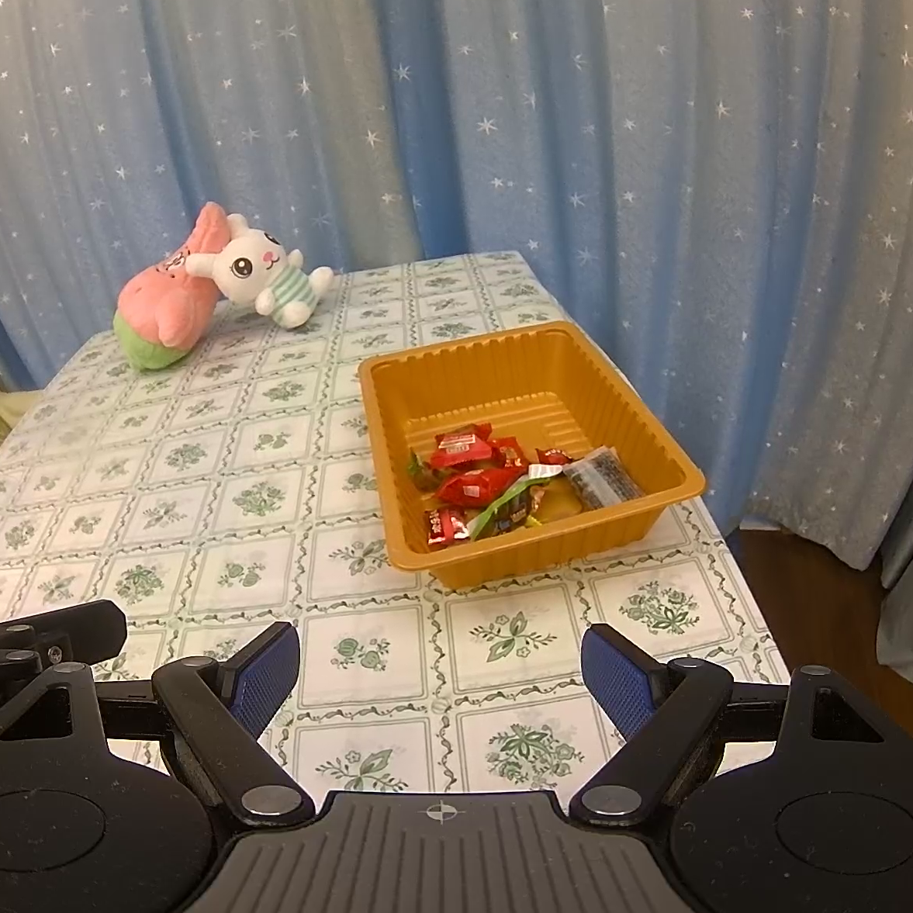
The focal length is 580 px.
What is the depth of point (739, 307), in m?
0.881
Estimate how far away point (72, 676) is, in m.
0.077
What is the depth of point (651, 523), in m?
0.401
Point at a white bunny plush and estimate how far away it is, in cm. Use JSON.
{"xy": [264, 272], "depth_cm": 72.2}
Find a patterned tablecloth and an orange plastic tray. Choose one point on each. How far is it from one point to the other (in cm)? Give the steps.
Patterned tablecloth: pixel (195, 501), depth ≈ 52.7 cm
Orange plastic tray: pixel (613, 392), depth ≈ 46.3 cm
Offset in the image plane ≈ 39.1 cm
Depth offset = 52.7 − 46.3 = 6.4 cm
Straight-line distance = √(offset in the image plane² + depth offset²) = √(39.1² + 6.4²) = 39.6 cm
